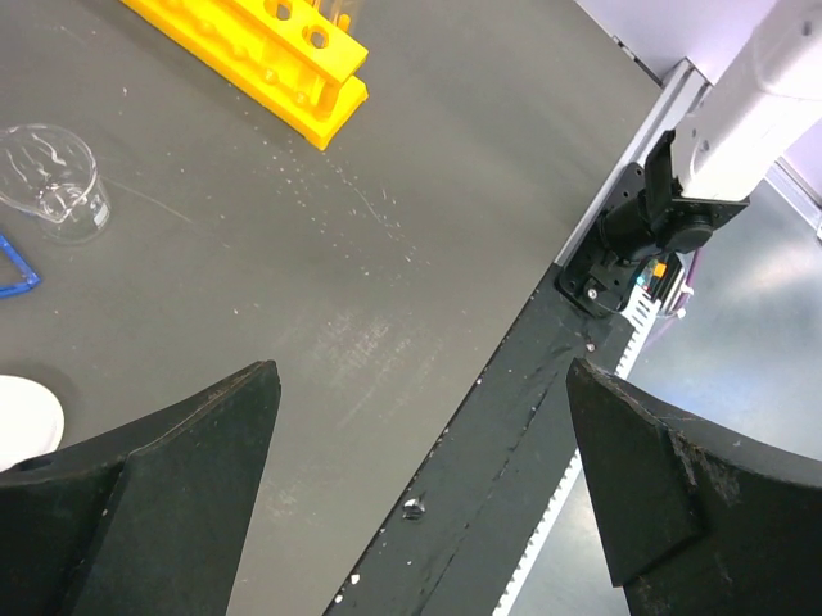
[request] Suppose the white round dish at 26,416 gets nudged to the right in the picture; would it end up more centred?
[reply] yes
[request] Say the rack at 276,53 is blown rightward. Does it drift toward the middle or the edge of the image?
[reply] the middle
